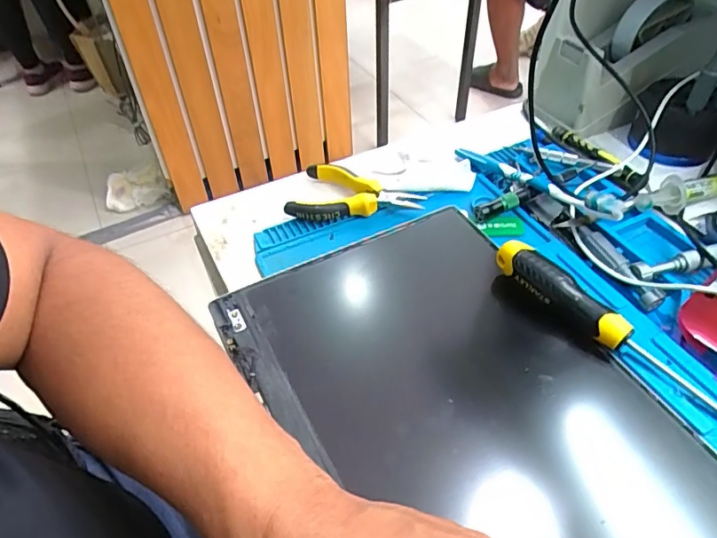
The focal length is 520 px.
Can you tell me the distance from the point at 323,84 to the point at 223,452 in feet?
4.308

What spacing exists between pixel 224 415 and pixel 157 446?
0.034 metres

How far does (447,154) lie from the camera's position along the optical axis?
543 millimetres

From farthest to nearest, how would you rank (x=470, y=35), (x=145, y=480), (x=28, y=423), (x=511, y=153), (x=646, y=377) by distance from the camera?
(x=470, y=35) > (x=511, y=153) > (x=28, y=423) > (x=646, y=377) > (x=145, y=480)

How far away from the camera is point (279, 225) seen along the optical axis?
473 millimetres

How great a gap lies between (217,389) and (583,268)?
0.298 m

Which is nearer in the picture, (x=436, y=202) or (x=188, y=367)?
(x=188, y=367)

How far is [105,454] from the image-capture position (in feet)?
0.904

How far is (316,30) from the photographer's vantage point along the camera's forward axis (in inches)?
43.90

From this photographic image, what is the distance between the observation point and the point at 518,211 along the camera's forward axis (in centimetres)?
45.5

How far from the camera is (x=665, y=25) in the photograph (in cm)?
53.3

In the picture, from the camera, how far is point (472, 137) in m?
0.568

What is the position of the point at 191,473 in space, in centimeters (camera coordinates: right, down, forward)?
(-7.7, 9.5, 24.2)

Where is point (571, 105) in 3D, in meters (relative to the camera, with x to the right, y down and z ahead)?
(0.216, -0.166, 0.532)

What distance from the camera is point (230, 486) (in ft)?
0.761

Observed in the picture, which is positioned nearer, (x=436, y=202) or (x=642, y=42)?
(x=436, y=202)

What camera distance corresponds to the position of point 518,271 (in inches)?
14.90

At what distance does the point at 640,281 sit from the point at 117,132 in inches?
99.66

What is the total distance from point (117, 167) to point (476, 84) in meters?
1.503

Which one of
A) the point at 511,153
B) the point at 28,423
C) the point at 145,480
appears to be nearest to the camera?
the point at 145,480

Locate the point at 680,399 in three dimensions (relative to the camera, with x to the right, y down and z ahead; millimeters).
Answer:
(202, 82, 329)

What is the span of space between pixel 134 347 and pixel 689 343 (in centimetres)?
35.4

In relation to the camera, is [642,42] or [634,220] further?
[642,42]
